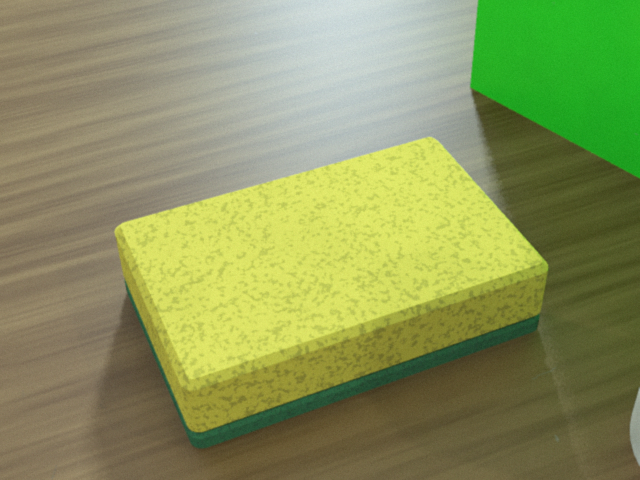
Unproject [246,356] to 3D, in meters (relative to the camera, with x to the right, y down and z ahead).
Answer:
(-0.019, 0.030, 0.260)

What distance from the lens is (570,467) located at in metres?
0.265

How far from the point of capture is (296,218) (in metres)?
0.300

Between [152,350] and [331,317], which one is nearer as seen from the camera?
[331,317]

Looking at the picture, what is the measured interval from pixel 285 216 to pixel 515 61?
123 mm

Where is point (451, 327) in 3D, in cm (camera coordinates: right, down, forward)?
(3.6, 2.4, 28.2)

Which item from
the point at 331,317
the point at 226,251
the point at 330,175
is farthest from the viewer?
the point at 330,175

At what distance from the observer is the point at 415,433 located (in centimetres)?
27.4

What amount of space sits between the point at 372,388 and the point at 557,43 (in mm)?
146

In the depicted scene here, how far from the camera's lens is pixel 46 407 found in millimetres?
283

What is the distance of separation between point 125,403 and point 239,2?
226mm

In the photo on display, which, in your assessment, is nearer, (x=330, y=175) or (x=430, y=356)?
(x=430, y=356)

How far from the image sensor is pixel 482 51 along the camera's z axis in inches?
15.11

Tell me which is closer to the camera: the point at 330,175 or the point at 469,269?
the point at 469,269

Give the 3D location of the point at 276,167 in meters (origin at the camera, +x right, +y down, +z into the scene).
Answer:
(-0.015, -0.026, 0.362)

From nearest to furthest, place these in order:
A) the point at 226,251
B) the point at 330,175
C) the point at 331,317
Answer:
the point at 331,317, the point at 226,251, the point at 330,175

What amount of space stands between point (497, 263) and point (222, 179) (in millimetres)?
114

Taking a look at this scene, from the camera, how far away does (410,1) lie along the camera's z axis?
1.475 ft

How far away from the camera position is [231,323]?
269 millimetres

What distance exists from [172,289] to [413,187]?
3.17 inches

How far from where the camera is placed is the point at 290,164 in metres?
0.364

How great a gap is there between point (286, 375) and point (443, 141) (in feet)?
0.454

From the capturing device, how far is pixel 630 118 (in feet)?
1.131
